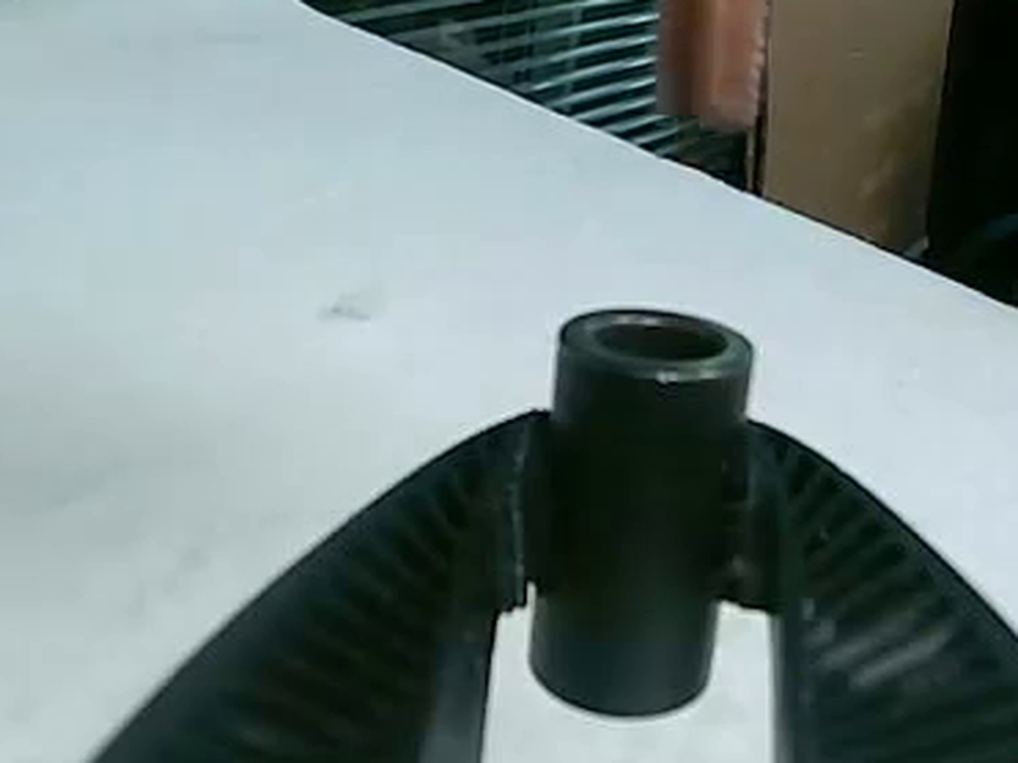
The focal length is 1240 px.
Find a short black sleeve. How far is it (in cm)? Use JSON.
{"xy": [651, 495], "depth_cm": 12.9}
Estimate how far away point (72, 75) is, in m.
0.548
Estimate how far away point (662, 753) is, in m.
0.274
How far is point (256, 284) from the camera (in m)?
0.414
